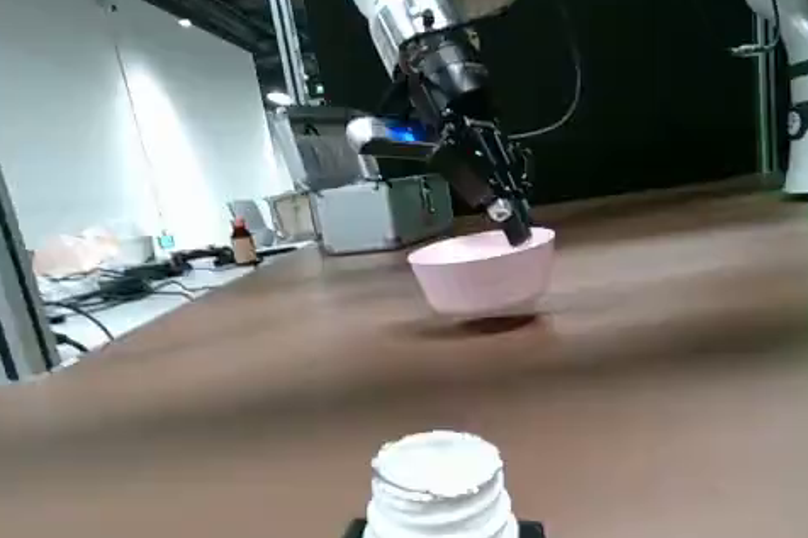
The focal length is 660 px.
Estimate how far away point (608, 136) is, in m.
1.693
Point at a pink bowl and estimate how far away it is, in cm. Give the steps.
Location: (474, 275)
Edges: (418, 280), (550, 269)
Span in the image = √((550 - 418)² + (280 - 269)²) = 132 px
Actual span ≈ 10.5 cm
Distance = focal length · actual span / span in the image = 660 · 10.5 / 132 = 52.5 cm
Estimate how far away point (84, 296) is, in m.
1.158
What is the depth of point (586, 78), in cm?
165.2
